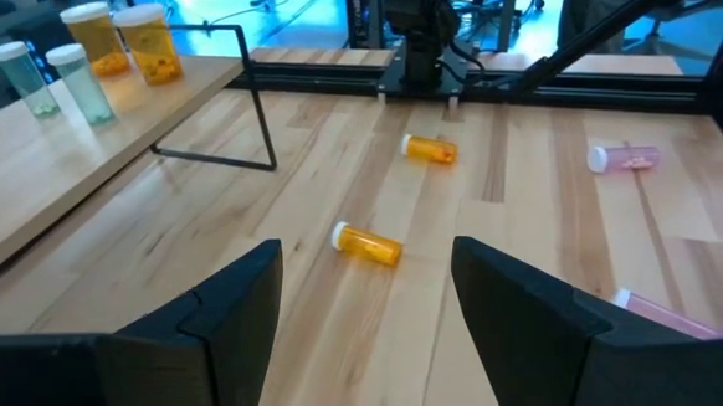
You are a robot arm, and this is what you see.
Measuring sideways from the pink pill bottle located at x=608, y=158, which edge of the frame, left or right, could a ruler reach in the shortest distance? Answer: right
To make space for a caption beside the pink pill bottle located at x=608, y=158, away from the white cap located at x=11, y=50, should the image be padded on the right or left edge? Answer: right
Counting everything to the gripper's right as seen by the camera, is the white cap located at x=11, y=50 one of the things counted? Answer: no
